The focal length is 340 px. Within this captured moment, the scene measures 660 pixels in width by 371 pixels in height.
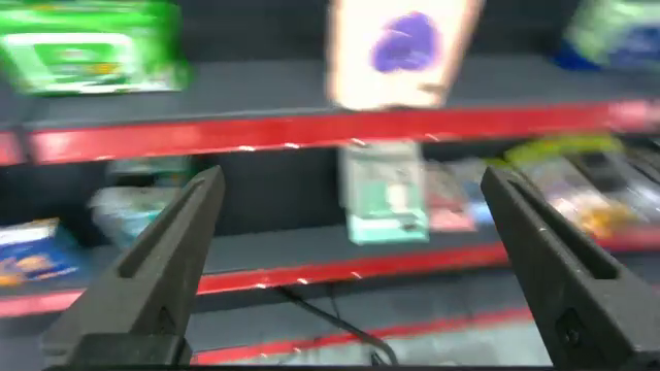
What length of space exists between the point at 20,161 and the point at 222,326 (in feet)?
2.319

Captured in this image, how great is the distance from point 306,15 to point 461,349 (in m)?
1.113

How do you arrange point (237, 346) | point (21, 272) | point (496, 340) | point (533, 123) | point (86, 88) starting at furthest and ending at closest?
1. point (496, 340)
2. point (237, 346)
3. point (21, 272)
4. point (533, 123)
5. point (86, 88)

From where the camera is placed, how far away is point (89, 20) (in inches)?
14.24

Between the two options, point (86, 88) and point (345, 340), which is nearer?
point (86, 88)

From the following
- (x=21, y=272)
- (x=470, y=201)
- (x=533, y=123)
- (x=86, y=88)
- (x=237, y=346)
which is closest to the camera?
(x=86, y=88)

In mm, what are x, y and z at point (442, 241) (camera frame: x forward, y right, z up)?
(794, 266, -122)

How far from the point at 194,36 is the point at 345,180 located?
0.428 metres

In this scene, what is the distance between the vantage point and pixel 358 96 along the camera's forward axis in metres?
0.429

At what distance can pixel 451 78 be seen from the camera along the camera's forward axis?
1.561 feet

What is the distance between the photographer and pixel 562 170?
34.74 inches

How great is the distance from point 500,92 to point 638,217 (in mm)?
690

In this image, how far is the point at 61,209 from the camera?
2.597ft

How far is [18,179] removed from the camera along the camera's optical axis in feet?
2.341

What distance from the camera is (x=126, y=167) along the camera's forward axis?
2.035 feet

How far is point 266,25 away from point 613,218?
3.024ft

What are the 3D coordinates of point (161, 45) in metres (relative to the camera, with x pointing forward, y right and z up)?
(0.398, -0.199, 0.171)

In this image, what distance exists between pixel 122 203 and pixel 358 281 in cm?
73.1

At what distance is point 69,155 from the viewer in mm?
400

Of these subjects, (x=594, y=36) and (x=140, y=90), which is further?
(x=594, y=36)

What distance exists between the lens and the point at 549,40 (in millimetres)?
572

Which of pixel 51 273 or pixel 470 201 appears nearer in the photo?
pixel 51 273

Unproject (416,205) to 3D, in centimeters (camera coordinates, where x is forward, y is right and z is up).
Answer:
(78.3, 20.0, -3.6)
